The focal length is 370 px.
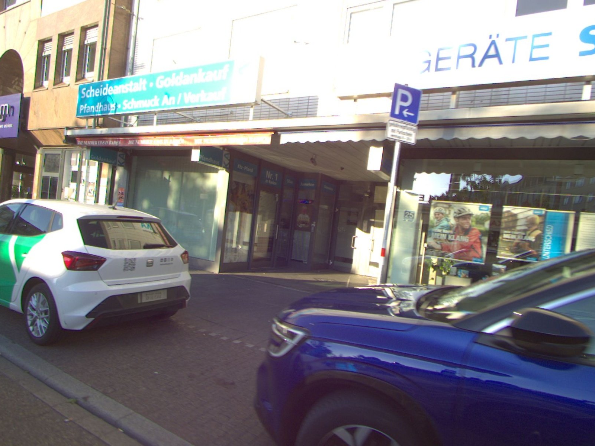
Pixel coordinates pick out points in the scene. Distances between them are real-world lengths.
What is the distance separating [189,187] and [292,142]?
452 cm

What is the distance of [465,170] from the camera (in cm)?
757

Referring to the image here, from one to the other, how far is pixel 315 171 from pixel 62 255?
26.8 ft

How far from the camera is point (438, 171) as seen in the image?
8062 mm

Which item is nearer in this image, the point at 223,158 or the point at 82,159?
the point at 223,158

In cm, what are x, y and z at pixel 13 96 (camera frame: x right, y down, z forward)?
(-1215, -519, 1569)

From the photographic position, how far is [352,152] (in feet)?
25.3

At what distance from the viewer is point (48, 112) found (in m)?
12.4

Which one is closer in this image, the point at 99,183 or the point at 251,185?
the point at 251,185

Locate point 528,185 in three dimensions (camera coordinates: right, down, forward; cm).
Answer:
(535, -82, 858)

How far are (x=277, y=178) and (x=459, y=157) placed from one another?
18.0 feet

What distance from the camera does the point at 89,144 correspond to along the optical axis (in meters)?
9.65

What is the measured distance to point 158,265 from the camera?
4222 mm

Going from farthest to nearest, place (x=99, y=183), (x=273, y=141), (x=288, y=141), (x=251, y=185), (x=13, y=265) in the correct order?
(x=99, y=183) > (x=251, y=185) > (x=273, y=141) > (x=288, y=141) > (x=13, y=265)

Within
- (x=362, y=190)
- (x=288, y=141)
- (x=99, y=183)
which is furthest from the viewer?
(x=362, y=190)

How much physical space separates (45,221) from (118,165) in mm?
7371

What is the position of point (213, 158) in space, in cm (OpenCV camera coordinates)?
(-190, -139, 831)

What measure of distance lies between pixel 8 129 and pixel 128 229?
510 inches

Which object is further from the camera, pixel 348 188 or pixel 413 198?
pixel 348 188

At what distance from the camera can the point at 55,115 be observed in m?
12.2

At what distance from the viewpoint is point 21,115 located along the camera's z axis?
13.0m

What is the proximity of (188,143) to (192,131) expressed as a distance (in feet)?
1.18

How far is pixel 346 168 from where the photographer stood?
9.80 meters
